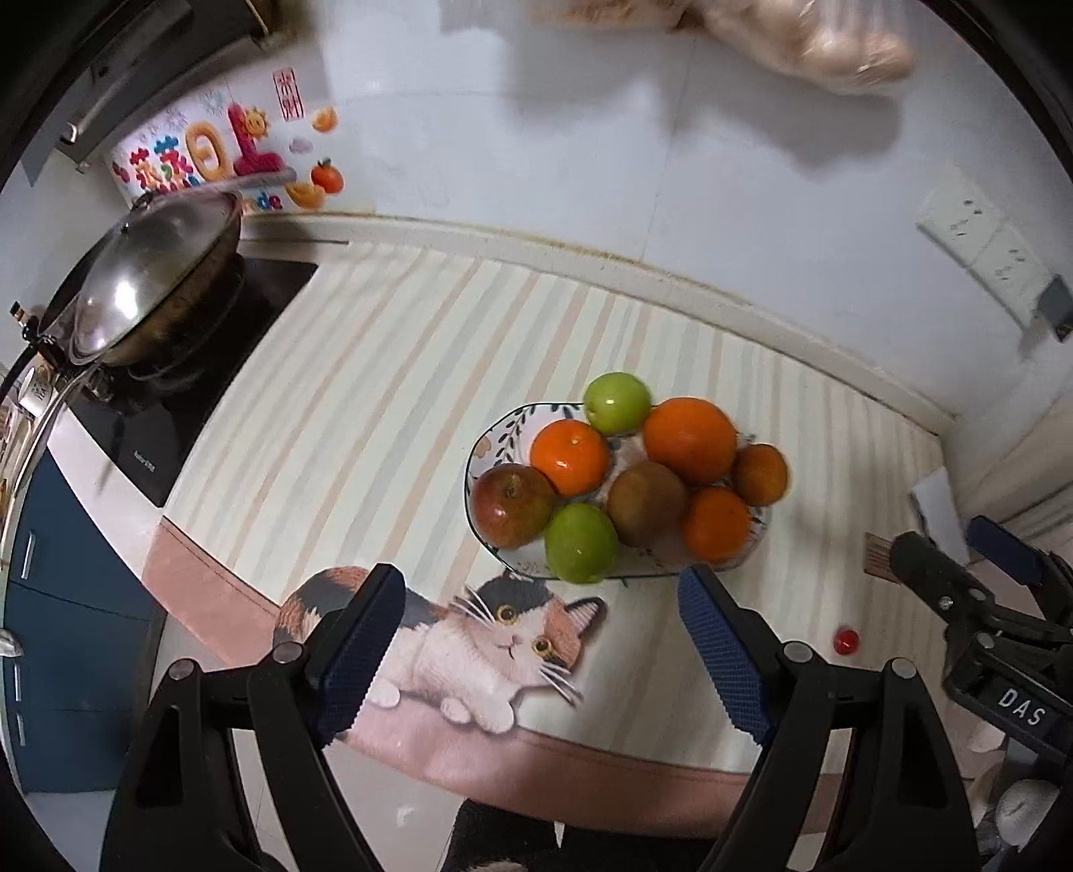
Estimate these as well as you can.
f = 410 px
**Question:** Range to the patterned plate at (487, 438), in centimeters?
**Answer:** 35.5 cm

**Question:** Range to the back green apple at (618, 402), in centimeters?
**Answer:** 32.4 cm

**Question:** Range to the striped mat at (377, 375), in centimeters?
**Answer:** 41.2 cm

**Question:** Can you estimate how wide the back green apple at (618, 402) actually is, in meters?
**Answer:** 0.059 m

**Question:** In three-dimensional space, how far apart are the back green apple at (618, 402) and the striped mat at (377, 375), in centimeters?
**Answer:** 25.7 cm

